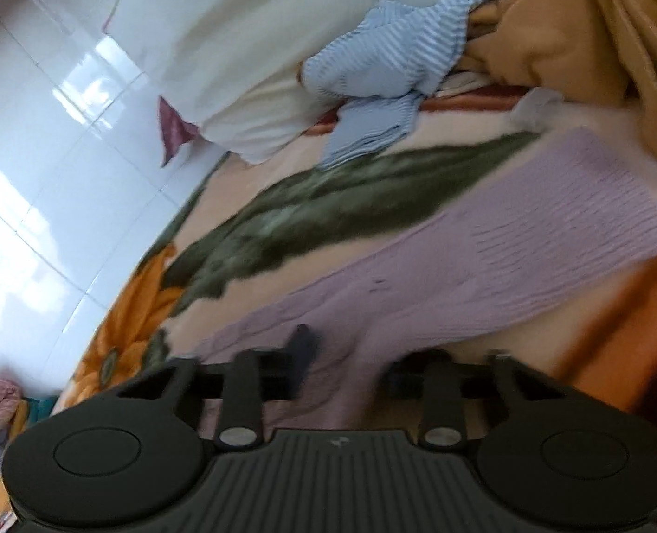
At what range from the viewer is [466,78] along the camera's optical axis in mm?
230

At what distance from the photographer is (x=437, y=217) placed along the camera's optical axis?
16.5cm

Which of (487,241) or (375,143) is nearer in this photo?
(487,241)

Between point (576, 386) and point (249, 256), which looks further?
point (249, 256)

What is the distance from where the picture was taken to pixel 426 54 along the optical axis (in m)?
0.23

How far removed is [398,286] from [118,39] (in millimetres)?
563

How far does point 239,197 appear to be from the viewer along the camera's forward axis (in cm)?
51.1

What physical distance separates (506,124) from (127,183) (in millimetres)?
820

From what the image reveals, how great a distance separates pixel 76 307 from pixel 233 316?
2.513 ft

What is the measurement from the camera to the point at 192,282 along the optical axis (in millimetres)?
399

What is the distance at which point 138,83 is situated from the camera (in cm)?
67.0

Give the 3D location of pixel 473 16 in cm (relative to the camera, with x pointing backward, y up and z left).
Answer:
(-19.1, 18.4, -10.6)

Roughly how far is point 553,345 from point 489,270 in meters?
0.04

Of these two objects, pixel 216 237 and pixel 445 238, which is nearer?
pixel 445 238

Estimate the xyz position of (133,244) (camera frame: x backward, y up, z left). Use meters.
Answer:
(-0.769, 0.052, 0.487)

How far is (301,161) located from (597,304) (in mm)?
350

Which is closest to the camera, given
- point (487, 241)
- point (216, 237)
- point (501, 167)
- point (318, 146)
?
point (487, 241)

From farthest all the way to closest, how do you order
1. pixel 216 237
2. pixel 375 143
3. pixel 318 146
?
pixel 216 237 > pixel 318 146 > pixel 375 143

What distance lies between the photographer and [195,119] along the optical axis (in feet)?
1.55

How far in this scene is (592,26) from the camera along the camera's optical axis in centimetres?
11.2

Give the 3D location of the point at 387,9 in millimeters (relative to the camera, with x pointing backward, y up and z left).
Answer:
(-303, 285, -63)

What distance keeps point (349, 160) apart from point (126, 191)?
680 millimetres

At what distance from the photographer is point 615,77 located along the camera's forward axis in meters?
0.12
